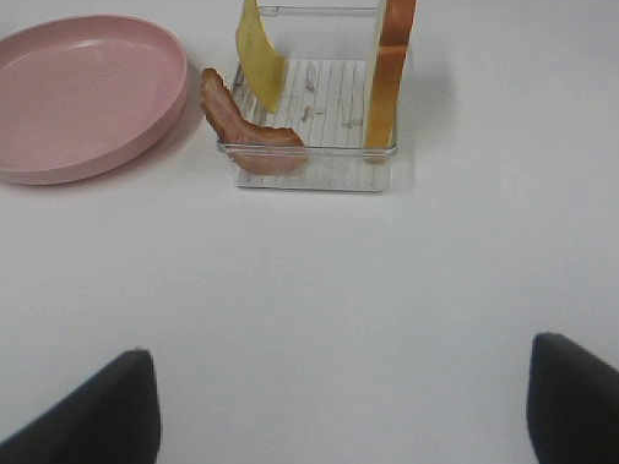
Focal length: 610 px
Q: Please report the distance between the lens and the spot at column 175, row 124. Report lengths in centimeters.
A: Roughly 53.6 cm
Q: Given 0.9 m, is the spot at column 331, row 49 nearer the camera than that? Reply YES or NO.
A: YES
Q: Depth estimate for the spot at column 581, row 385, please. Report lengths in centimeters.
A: Roughly 9.7 cm
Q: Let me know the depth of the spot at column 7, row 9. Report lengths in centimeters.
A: Roughly 66.5 cm
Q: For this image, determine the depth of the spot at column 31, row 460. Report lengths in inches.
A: Roughly 3.2 in
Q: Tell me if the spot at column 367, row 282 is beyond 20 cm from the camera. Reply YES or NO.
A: YES
